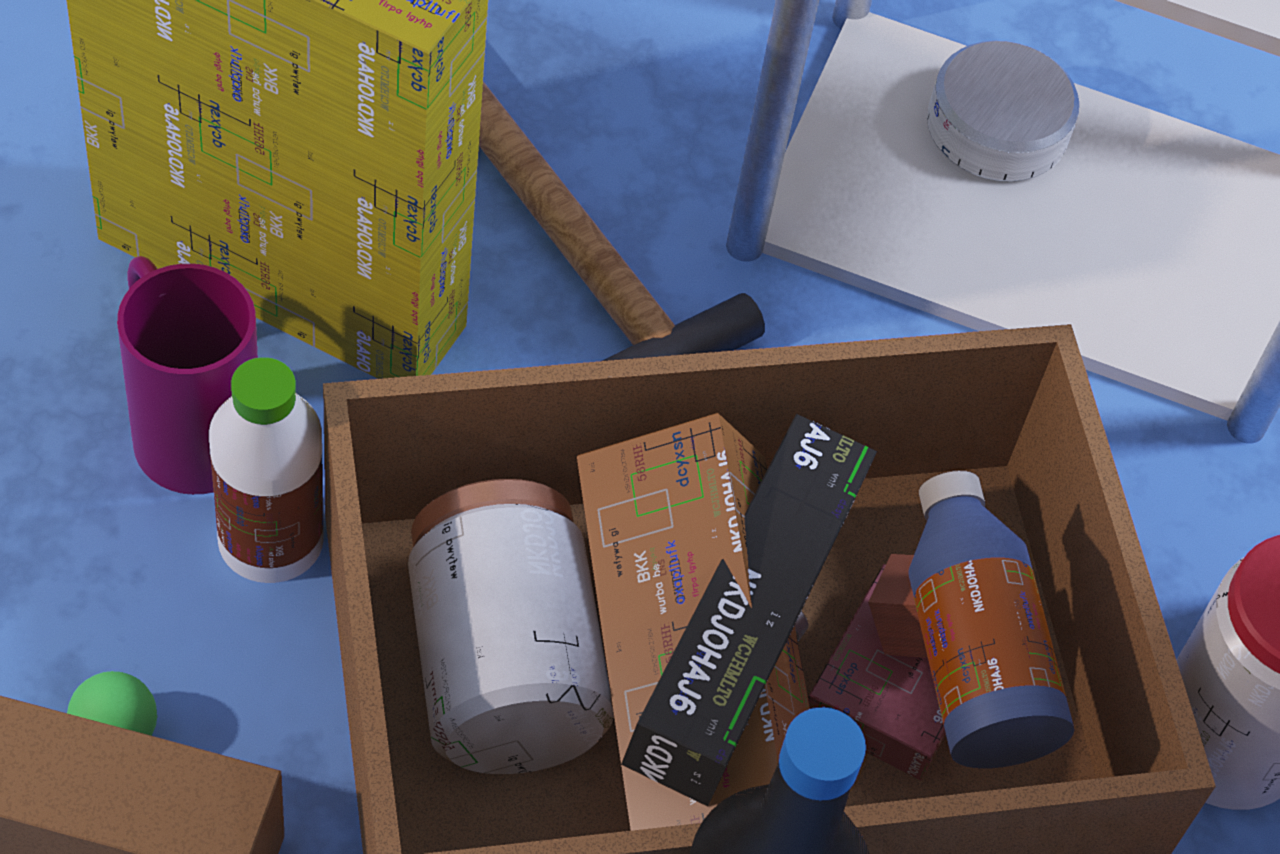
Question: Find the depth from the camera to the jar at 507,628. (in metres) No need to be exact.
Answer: 1.2 m

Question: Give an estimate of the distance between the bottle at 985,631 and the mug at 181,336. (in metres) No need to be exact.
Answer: 0.4 m

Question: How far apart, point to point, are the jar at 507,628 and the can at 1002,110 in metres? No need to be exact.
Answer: 0.5 m

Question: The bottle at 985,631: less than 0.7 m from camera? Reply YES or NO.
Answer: NO

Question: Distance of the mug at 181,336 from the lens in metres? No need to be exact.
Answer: 1.3 m

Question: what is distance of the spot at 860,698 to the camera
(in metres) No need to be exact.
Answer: 1.3 m

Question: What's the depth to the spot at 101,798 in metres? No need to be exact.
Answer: 1.1 m

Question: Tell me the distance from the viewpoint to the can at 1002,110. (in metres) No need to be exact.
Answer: 1.5 m

